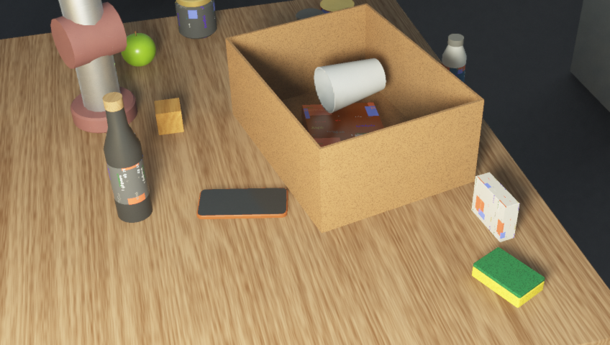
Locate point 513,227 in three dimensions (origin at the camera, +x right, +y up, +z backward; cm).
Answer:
(33.3, -8.8, -134.2)

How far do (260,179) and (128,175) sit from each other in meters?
0.251

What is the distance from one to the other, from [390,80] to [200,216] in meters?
0.492

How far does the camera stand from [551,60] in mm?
3622

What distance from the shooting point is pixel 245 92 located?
1.548m

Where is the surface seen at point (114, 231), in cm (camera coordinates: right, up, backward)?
(-31.8, -9.9, -140.0)

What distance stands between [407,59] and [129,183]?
565 mm

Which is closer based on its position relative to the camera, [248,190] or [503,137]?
[248,190]

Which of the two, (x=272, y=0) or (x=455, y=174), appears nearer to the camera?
(x=455, y=174)

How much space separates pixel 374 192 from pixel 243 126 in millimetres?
359

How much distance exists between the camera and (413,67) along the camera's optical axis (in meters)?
1.557

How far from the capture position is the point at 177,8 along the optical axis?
189.3 cm

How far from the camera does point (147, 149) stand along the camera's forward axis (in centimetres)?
158.5

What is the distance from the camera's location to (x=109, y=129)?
4.342ft

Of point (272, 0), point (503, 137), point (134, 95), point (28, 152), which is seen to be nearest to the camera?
point (28, 152)

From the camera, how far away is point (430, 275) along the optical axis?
129.7 cm

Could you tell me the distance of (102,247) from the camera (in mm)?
1370
